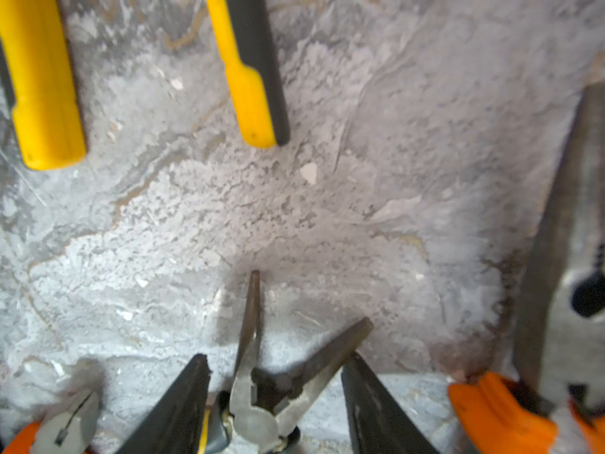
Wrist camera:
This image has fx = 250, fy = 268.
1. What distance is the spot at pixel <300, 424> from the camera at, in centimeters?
11.2
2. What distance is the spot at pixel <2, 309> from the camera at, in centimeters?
10.7
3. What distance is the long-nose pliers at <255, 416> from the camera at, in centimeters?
9.7
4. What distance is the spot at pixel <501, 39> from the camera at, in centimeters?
6.6
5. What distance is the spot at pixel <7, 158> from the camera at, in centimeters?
8.4
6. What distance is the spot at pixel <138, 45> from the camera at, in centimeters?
7.0
